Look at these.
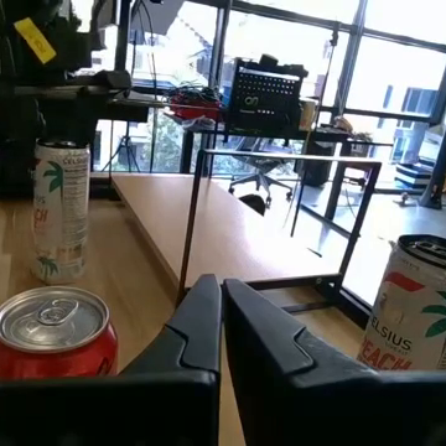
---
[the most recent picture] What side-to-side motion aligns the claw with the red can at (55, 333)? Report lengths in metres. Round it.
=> left: 0.07 metres
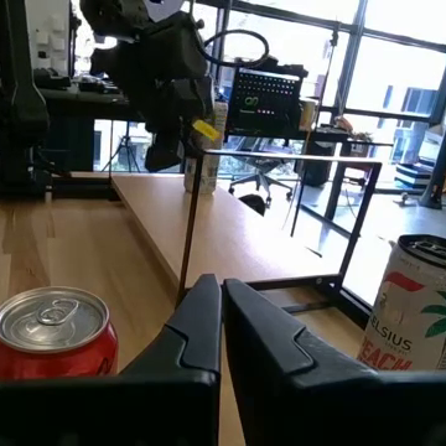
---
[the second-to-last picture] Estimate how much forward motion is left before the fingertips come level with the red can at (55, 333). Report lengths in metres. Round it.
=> ~0.06 metres
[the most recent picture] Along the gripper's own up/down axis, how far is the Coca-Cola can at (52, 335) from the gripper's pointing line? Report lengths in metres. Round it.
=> down: 0.06 metres
